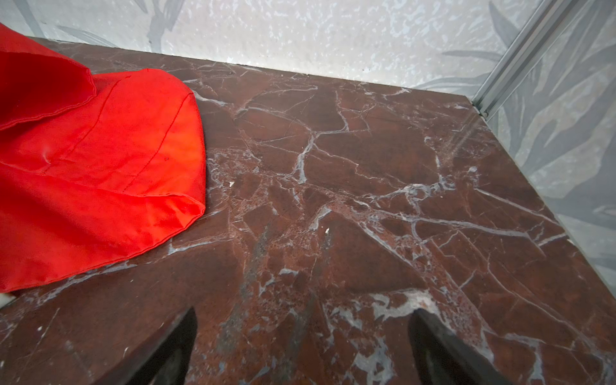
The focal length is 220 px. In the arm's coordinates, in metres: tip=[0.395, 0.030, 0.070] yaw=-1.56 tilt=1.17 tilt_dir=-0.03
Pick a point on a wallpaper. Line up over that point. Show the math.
Wallpaper: at (435, 44)
Spot straight below the gripper: (289, 342)
Gap right in the picture ≈ 0.228 m
Gap up in the picture ≈ 0.383 m
Picture right, in the arm's axes = (cos(yaw), sin(yaw)) = (cos(-1.56), sin(-1.56)) = (0.011, -1.000)
Picture up, in the arm's axes = (-sin(yaw), cos(yaw)) = (1.000, 0.011)
Move = gap right × picture right + gap up × picture up = 0.228 × (0.011, -1.000) + 0.383 × (1.000, 0.011) = (0.386, -0.224) m
Target = tip + move = (0.395, 0.030) + (0.386, -0.224) = (0.781, -0.194) m
Distance to move = √(0.386² + (-0.224)²) = 0.446 m
Lined up before the move (within 0.02 m)? 0.446 ≥ 0.02, so no
